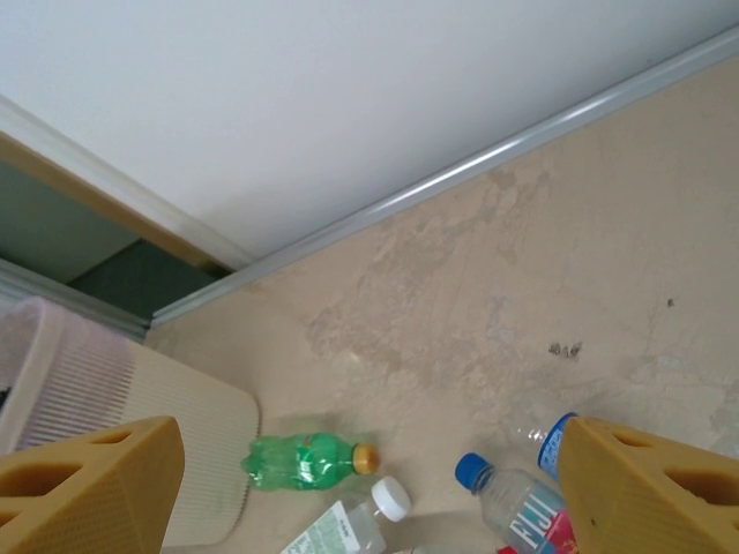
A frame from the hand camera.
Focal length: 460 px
| the green bottle_width (mm) | 56 |
| measured distance the orange cap seen at (365, 456) to the green bottle seen at (298, 462) (mm) | 76 |
